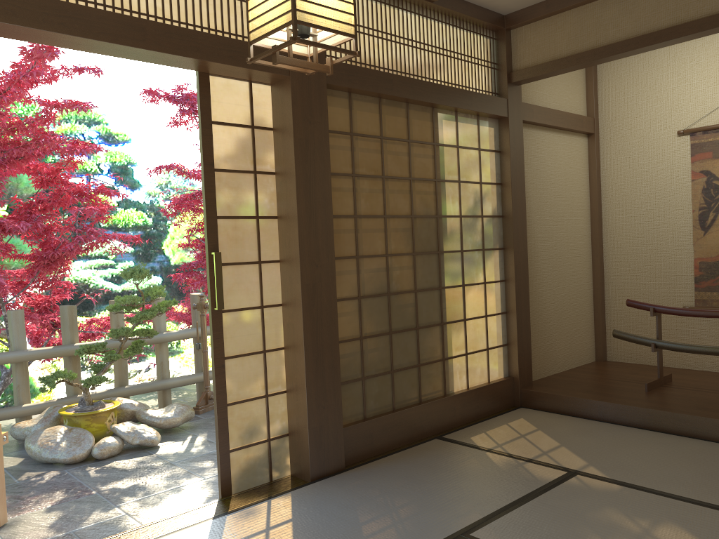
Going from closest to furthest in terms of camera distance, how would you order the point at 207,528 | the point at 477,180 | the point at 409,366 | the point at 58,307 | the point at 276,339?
the point at 207,528, the point at 276,339, the point at 409,366, the point at 477,180, the point at 58,307

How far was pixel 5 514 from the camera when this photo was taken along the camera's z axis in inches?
130

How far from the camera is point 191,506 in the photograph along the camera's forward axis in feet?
11.3

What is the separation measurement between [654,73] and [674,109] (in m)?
0.37

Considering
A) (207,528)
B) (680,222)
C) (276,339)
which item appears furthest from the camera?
(680,222)

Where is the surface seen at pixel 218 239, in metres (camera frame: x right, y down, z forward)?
(-0.75, -0.16, 3.30)

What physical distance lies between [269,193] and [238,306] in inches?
26.1

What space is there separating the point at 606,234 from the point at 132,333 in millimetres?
4215

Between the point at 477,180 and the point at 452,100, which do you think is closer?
the point at 452,100

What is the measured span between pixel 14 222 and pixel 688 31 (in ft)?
18.1

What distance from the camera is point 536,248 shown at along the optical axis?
5.12 m

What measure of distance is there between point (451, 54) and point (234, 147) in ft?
6.27

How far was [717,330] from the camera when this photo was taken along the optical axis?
506cm

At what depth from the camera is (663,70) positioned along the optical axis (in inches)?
207

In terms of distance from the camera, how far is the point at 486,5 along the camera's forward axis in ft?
14.8

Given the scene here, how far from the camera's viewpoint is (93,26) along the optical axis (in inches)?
105

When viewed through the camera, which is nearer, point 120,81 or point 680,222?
point 680,222

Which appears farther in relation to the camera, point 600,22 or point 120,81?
point 120,81

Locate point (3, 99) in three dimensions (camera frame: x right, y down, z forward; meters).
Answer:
(-2.56, -1.22, 4.48)

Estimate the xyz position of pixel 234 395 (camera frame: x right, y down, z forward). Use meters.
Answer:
(-0.68, 0.68, 3.35)

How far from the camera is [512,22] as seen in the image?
15.4 ft

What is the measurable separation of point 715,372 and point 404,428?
2.83 m

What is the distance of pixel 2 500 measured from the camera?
10.8 ft
